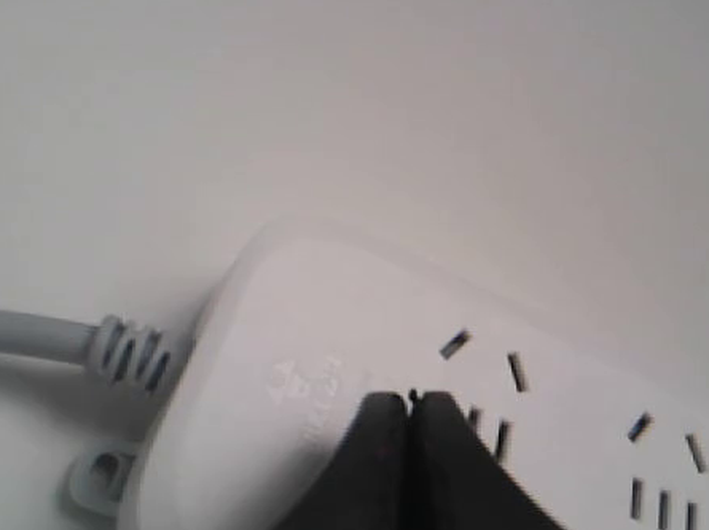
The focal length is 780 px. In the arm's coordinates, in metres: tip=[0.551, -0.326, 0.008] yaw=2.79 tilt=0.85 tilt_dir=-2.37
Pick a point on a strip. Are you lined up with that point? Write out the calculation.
Strip: at (289, 312)
Spot straight below the gripper: (313, 509)
Gap right in the image ≈ -0.015 m
Gap up in the image ≈ 0.031 m
Image right, in the arm's axes = (cos(yaw), sin(yaw)) = (cos(2.79), sin(2.79)) = (-0.939, 0.344)
Image up, in the arm's axes = (-sin(yaw), cos(yaw)) = (-0.344, -0.939)
Move = gap right × image right + gap up × image up = -0.015 × (-0.939, 0.344) + 0.031 × (-0.344, -0.939) = (0.003, -0.034) m
Goal = tip + move = (0.551, -0.326) + (0.003, -0.034) = (0.554, -0.360) m
Length of the move = √(0.003² + (-0.034)²) = 0.034 m
Lined up (within 0.02 m)? 0.034 ≥ 0.02, so no
